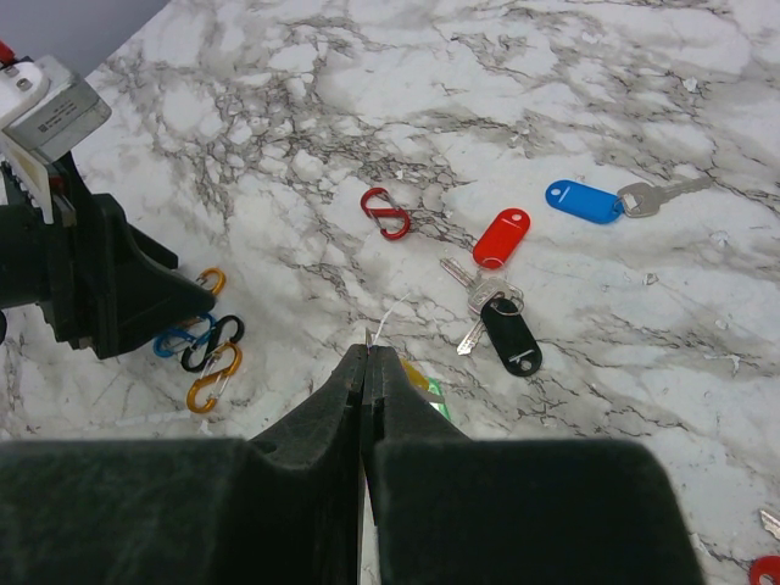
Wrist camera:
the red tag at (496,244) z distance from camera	0.303 m
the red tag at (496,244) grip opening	0.022 m
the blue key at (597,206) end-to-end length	0.048 m
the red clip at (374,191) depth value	0.351 m
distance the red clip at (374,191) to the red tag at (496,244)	0.102 m
